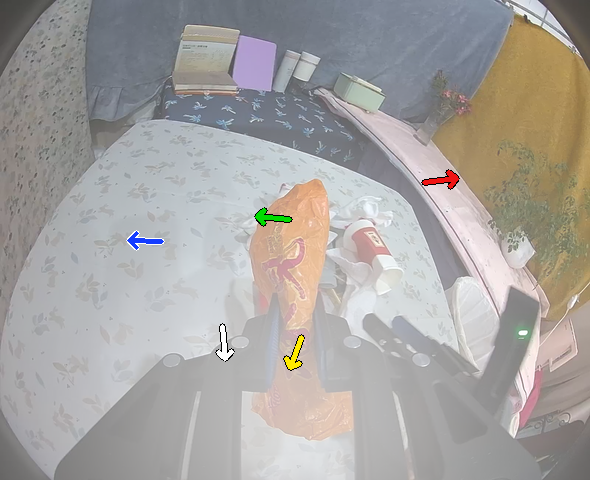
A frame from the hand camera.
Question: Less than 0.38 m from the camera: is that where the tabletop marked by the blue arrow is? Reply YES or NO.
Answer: YES

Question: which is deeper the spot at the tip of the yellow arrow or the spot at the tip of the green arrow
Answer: the spot at the tip of the green arrow

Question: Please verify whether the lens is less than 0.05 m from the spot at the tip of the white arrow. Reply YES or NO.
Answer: NO

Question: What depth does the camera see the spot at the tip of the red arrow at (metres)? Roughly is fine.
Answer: about 0.90 m

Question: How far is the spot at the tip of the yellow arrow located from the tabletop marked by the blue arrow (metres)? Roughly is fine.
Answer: about 0.23 m

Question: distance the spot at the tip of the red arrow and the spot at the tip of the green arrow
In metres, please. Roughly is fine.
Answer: about 1.07 m

